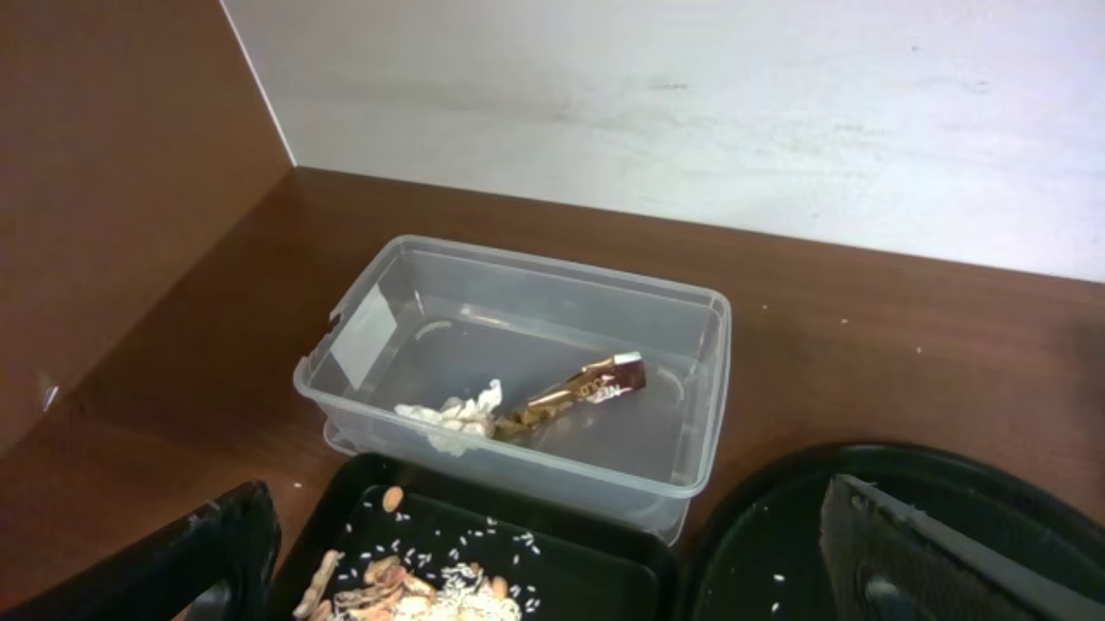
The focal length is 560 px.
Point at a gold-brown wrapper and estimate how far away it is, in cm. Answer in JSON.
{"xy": [608, 378], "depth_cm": 50.0}
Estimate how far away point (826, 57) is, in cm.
51.3
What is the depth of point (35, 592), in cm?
43.1
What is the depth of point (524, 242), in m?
0.676
